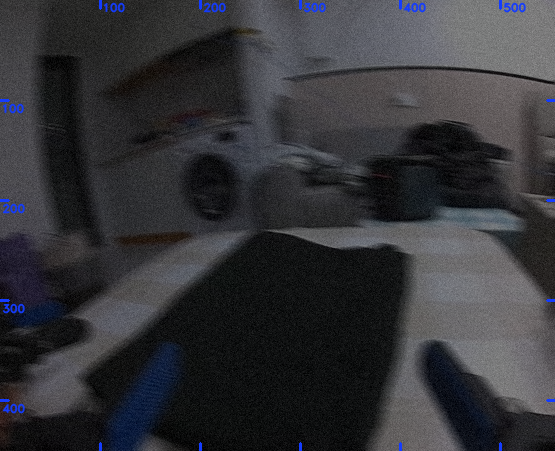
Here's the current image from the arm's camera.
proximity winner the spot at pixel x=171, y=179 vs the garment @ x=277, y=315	garment @ x=277, y=315
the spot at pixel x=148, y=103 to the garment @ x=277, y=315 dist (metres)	3.4
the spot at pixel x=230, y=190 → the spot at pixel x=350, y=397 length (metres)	2.0
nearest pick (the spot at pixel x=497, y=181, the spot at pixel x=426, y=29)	spot at pixel x=497, y=181
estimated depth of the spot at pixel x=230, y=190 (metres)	2.1
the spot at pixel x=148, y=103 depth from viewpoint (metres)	2.9
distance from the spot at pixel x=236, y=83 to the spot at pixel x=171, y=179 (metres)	1.1
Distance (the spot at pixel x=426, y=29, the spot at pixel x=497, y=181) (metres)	1.9
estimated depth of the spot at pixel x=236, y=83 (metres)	2.5
